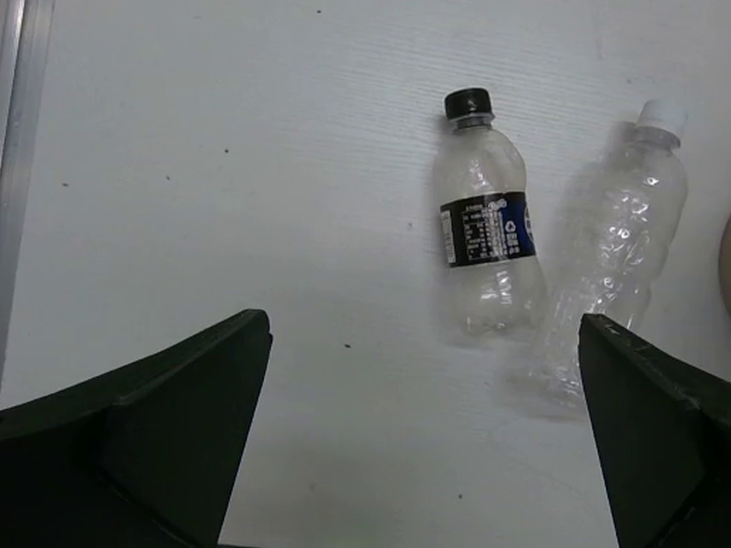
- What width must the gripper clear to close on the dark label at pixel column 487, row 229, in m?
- 0.054 m
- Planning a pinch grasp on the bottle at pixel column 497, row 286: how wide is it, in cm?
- 5.4 cm
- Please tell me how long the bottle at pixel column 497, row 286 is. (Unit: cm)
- 15.3 cm
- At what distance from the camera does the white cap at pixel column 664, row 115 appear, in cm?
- 36.1 cm
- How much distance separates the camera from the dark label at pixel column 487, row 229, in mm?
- 336 mm
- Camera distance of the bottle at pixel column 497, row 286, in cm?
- 34.1 cm
